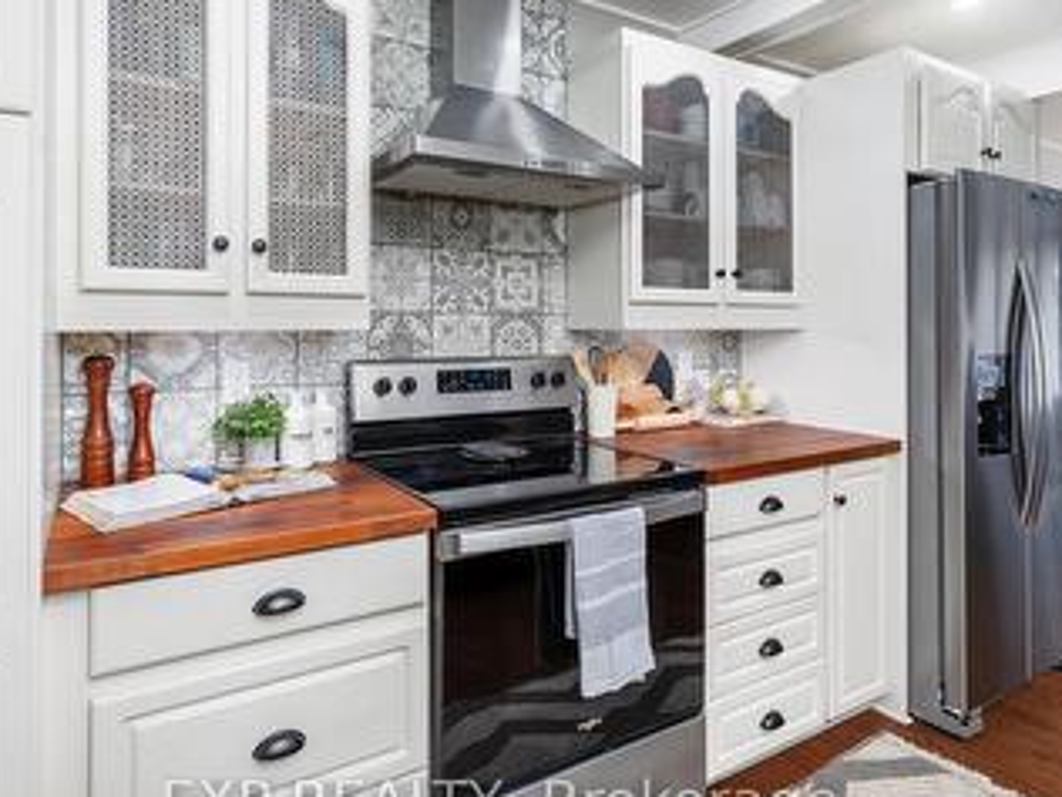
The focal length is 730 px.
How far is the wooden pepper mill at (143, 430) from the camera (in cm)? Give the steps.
Opposite edges: (141, 380), (141, 479)
Physical span: about 23.3 cm
Apparent span = 479 - 380 = 99 px
Distance = focal length * physical span / apparent span = 730 * 23.3 / 99 = 171.8 cm
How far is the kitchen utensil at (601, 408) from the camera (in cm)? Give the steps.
Opposite edges: (602, 385), (600, 439)
Physical span: about 17.2 cm
Apparent span = sqrt((602 - 600)^2 + (439 - 385)^2) = 54 px
Distance = focal length * physical span / apparent span = 730 * 17.2 / 54 = 232.5 cm
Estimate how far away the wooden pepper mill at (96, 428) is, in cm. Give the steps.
Opposite edges: (97, 353), (96, 487)
Physical span: about 30.2 cm
Apparent span = sqrt((97 - 96)^2 + (487 - 353)^2) = 134 px
Distance = focal length * physical span / apparent span = 730 * 30.2 / 134 = 164.5 cm
